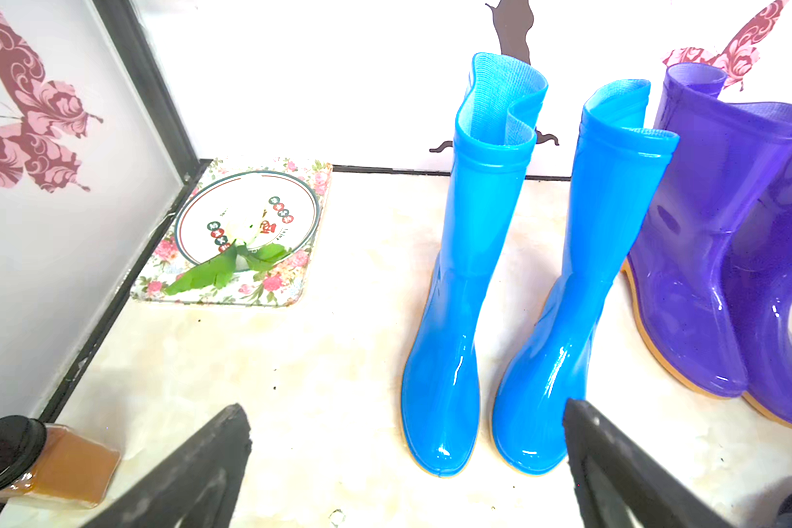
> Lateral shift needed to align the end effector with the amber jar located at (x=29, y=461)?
Left: 264 mm.
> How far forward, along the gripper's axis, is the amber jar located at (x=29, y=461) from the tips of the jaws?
About 79 mm.
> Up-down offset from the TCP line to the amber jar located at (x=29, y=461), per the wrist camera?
Down: 148 mm.
